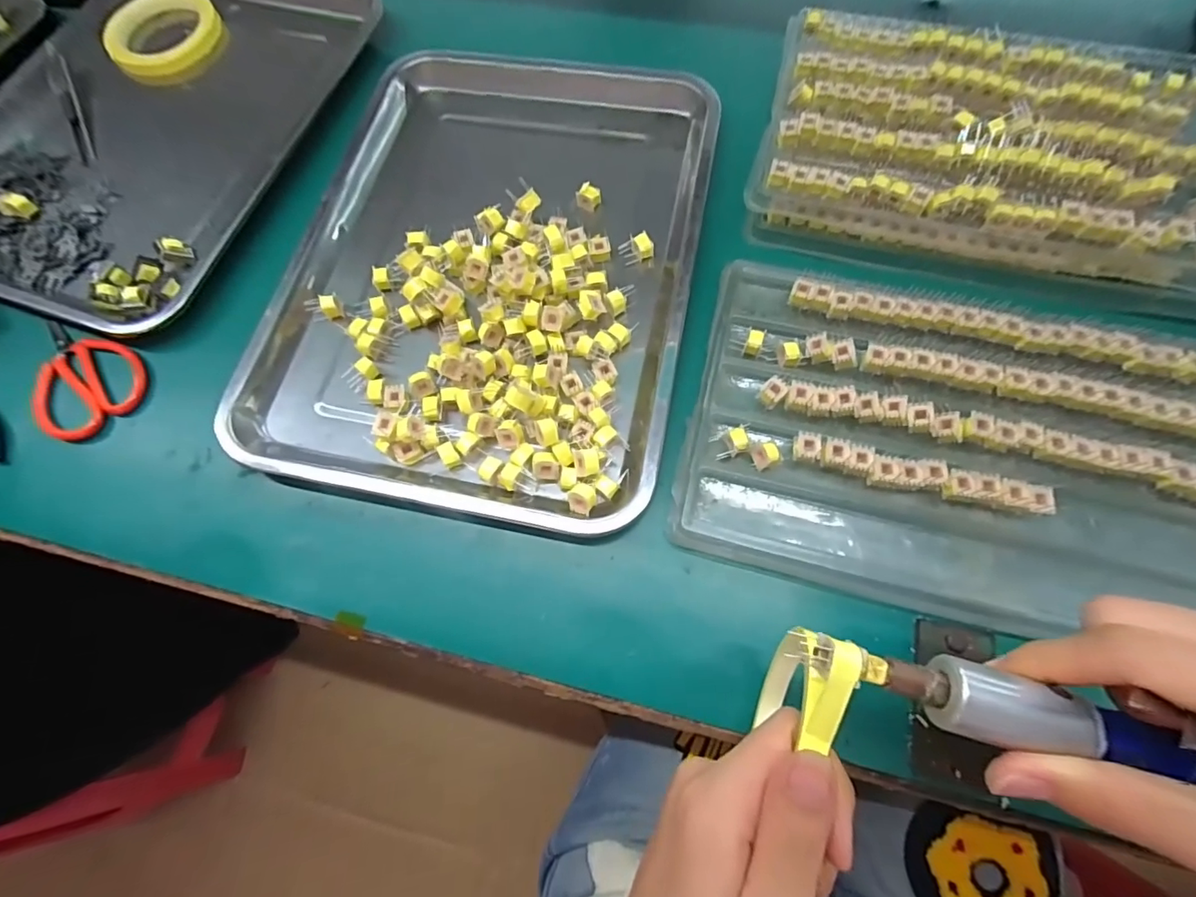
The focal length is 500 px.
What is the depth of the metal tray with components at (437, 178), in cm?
37.5
